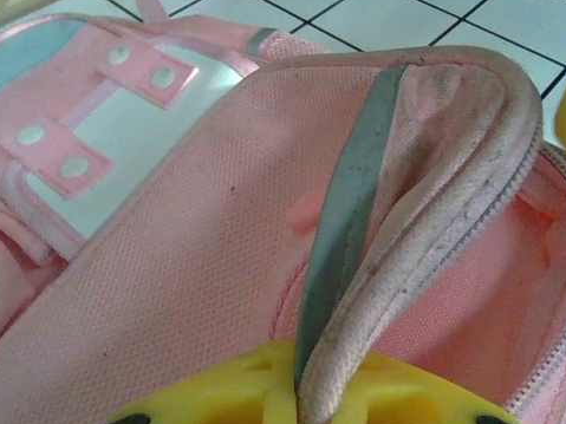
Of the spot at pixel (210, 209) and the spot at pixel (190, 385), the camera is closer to the spot at pixel (190, 385).
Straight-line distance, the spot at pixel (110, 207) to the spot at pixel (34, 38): 129 mm.
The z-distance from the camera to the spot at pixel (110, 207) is 195 mm.
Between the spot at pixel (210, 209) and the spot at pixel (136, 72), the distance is 109 mm.
